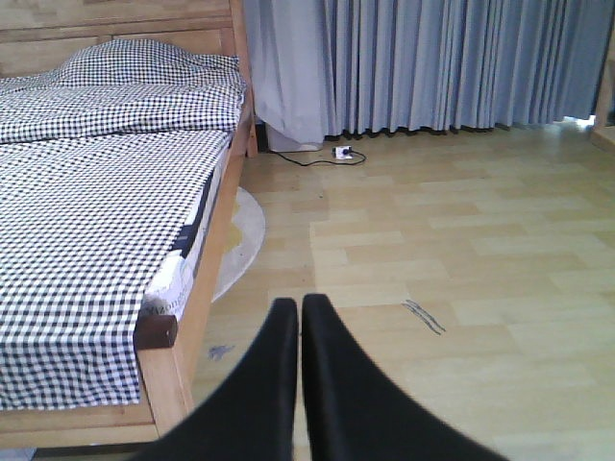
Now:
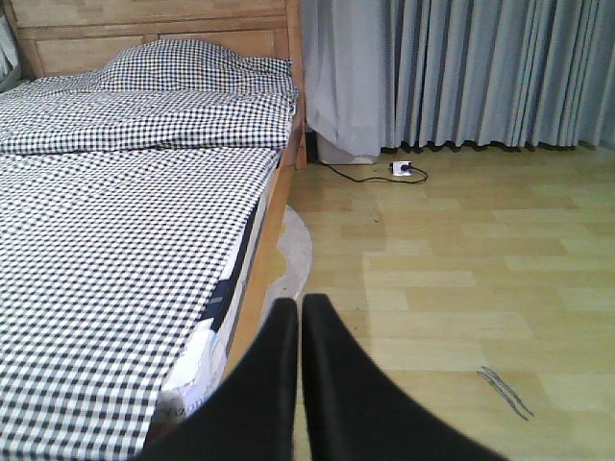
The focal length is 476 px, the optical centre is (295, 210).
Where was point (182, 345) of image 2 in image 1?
[158, 265]
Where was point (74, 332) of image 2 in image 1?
[68, 264]
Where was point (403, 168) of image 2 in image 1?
[344, 152]
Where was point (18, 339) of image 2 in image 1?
[22, 271]
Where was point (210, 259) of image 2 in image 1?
[176, 211]
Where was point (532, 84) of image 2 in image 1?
[452, 75]
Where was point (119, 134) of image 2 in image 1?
[84, 122]
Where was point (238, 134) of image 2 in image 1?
[193, 119]
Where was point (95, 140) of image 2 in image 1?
[62, 128]
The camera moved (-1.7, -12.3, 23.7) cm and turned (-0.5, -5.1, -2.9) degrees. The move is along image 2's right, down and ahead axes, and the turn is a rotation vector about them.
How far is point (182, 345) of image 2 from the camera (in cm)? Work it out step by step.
Match in image 1: (158, 265)
Lens distortion: small
With the camera's turn undone = (158, 265) rotated by (0.5, 5.1, 2.9) degrees = (201, 254)
Disparity in y = 254 − 345 = -91 px
Pixels from centre = 254 − 210 = 44 px
Depth = (focal length × move down − pixels from centre × move ahead) ÷ disparity = (476 × (-12.3) − 44 × 23.7) ÷ (-91) = (-5854.8 − 1042.8) ÷ (-91) = -6897.6 ÷ (-91) = 75.8 cm
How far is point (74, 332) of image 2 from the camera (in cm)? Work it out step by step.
Match in image 1: (68, 264)
Lens distortion: small
With the camera's turn undone = (68, 264) rotated by (0.5, 5.1, 2.9) degrees = (116, 248)
Disparity in y = 248 − 332 = -84 px
Pixels from centre = 248 − 210 = 38 px
Depth = (focal length × move down − pixels from centre × move ahead) ÷ disparity = (476 × (-12.3) − 38 × 23.7) ÷ (-84) = (-5854.8 − 900.6) ÷ (-84) = -6755.4 ÷ (-84) = 80.4 cm
